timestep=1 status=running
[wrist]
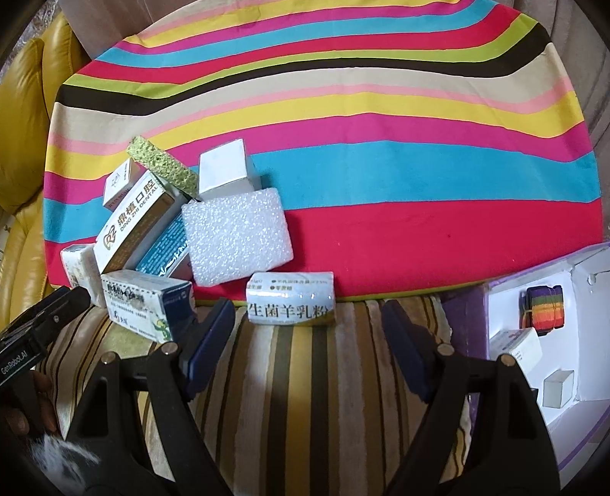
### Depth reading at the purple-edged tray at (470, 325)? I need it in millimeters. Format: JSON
{"result_mm": 135}

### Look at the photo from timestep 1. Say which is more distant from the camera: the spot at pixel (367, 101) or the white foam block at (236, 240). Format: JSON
{"result": "spot at pixel (367, 101)"}

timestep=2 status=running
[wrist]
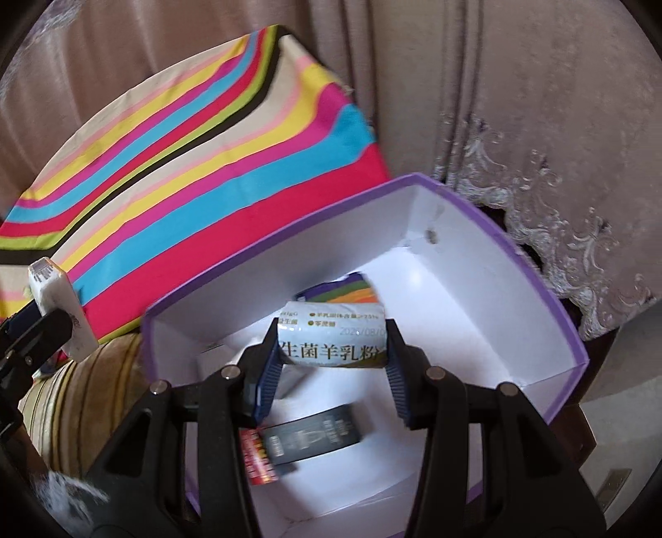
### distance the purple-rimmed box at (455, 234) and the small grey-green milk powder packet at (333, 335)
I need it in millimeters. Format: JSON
{"result_mm": 203}

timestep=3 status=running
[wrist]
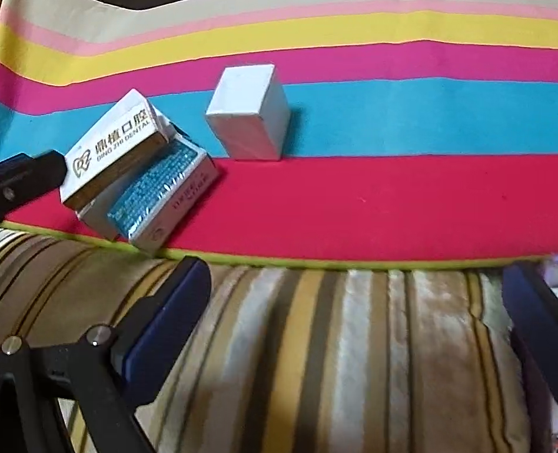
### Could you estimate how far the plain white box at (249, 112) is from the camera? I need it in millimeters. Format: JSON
{"result_mm": 195}

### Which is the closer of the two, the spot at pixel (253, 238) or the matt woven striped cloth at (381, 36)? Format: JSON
{"result": "spot at pixel (253, 238)"}

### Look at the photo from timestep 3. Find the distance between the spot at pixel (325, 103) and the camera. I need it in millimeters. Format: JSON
{"result_mm": 244}

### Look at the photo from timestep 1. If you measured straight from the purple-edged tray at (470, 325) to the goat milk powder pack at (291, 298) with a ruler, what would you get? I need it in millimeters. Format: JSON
{"result_mm": 133}

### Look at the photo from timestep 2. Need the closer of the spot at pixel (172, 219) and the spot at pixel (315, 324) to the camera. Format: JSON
{"result": "spot at pixel (315, 324)"}

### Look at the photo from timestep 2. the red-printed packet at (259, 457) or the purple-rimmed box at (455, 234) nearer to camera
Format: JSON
{"result": "red-printed packet"}

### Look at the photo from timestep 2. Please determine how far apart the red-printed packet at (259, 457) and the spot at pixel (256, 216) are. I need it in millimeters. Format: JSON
{"result_mm": 240}

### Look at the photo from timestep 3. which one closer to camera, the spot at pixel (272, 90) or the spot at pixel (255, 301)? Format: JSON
{"result": "spot at pixel (255, 301)"}

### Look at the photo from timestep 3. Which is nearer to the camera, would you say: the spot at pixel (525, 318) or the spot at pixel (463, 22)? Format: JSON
{"result": "spot at pixel (525, 318)"}

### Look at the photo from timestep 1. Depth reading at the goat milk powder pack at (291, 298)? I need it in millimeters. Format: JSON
{"result_mm": 120}

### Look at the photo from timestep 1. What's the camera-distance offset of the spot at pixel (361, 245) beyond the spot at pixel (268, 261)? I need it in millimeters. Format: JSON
{"result_mm": 24}

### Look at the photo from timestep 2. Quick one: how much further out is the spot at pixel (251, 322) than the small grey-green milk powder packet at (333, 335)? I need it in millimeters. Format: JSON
{"result_mm": 190}

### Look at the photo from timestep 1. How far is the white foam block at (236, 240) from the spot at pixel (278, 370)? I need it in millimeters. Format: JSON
{"result_mm": 76}

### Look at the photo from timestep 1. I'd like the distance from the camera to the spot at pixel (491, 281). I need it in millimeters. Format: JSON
{"result_mm": 129}

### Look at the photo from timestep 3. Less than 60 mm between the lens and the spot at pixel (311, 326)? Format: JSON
{"result": false}

